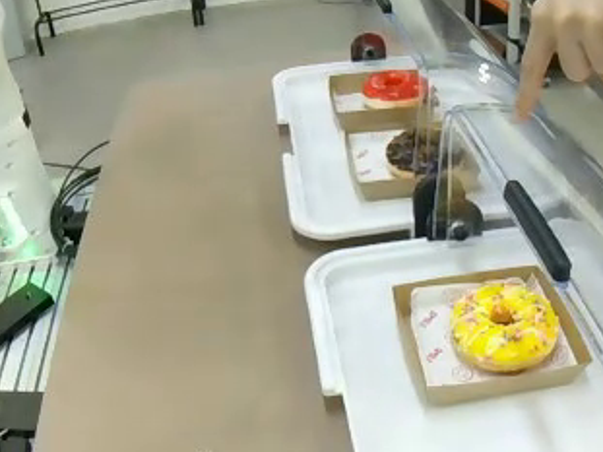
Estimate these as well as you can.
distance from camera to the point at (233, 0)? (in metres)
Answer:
4.149 m
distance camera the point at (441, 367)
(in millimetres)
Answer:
581 mm
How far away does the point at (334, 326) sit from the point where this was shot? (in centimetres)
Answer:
61.8 cm
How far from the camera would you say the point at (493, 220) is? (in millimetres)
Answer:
713 mm
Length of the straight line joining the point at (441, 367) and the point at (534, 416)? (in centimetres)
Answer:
9.2 cm
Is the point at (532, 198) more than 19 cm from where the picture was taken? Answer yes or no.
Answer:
yes
